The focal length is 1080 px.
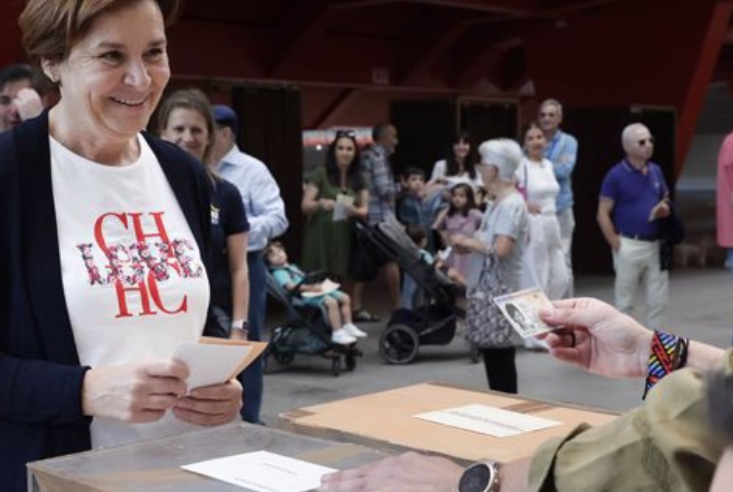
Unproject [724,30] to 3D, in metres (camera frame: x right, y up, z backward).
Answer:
(4.98, 3.00, -15.05)

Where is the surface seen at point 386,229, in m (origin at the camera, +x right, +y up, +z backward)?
(0.16, 0.13, -8.37)

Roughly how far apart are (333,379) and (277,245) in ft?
3.99

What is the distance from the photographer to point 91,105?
1830 millimetres

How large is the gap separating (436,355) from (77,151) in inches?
260

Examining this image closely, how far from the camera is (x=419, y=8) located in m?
17.4

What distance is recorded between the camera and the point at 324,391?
6971mm

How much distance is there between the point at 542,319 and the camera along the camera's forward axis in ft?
6.27

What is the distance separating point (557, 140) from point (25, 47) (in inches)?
311

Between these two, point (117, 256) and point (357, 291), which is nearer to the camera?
point (117, 256)

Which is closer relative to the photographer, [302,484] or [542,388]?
[302,484]

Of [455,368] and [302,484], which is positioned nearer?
[302,484]

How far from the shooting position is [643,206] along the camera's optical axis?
728cm

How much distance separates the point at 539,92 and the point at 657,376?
14851 mm

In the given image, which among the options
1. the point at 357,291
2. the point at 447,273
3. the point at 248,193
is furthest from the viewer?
the point at 357,291

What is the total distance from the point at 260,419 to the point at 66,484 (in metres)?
4.37

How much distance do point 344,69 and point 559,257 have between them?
8983mm

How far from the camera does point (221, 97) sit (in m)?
13.9

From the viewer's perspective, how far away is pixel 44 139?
1830 millimetres

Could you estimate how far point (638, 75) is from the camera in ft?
49.5

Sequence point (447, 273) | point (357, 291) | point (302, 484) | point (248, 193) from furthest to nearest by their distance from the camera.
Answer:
point (357, 291), point (447, 273), point (248, 193), point (302, 484)

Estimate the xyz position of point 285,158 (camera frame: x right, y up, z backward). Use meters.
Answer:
(-0.88, 0.95, -11.70)

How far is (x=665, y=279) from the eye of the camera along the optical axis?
292 inches
